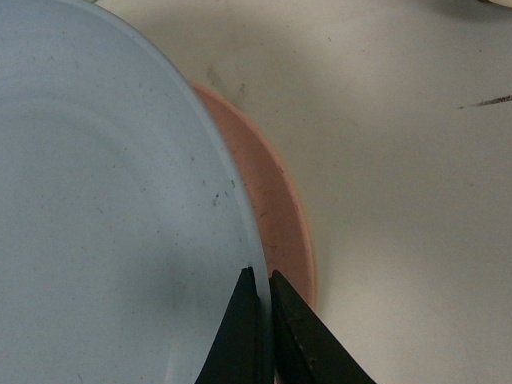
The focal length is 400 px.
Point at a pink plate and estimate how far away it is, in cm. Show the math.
Location: (276, 204)
Opposite edges: (229, 102), (313, 307)
Span in the image = sqrt((313 - 229)^2 + (307 - 102)^2) = 222 px
Actual span ≈ 10.9 cm
Depth = focal length * actual span / span in the image = 400 * 10.9 / 222 = 19.6 cm
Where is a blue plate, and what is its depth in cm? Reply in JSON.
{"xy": [42, 222], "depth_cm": 14.4}
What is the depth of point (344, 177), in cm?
20.4
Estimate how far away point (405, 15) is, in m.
0.209
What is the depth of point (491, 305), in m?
0.169
